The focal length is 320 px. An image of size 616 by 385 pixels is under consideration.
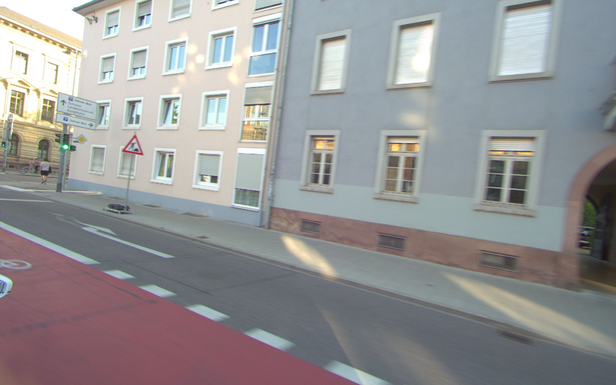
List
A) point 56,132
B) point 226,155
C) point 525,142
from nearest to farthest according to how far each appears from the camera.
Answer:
point 525,142
point 226,155
point 56,132

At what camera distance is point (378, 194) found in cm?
1013

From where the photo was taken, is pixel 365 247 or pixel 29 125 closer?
pixel 365 247

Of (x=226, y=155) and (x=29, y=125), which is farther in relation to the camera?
(x=29, y=125)

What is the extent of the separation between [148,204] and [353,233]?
11.4 meters

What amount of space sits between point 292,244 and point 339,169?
304cm

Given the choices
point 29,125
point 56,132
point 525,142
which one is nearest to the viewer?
point 525,142

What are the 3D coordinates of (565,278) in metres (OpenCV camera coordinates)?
(6.12, 1.78, 7.57)

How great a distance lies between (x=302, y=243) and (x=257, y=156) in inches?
180

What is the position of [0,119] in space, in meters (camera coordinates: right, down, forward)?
(-35.14, -8.94, 36.02)

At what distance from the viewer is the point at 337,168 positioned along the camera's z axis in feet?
36.1

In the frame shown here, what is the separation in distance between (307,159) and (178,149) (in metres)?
7.36

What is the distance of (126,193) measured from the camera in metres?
17.5

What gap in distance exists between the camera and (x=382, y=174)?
33.6 feet

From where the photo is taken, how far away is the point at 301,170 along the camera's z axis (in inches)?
462

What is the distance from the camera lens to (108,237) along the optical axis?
25.9ft

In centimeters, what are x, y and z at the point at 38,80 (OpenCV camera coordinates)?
(-3331, -1431, 3900)

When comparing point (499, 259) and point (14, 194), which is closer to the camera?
point (499, 259)

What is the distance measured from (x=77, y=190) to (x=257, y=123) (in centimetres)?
1356

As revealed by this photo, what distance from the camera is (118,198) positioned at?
1768 centimetres

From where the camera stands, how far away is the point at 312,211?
1145 cm

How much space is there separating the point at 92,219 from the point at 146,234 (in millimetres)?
2808

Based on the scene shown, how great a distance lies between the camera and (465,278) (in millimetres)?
7835
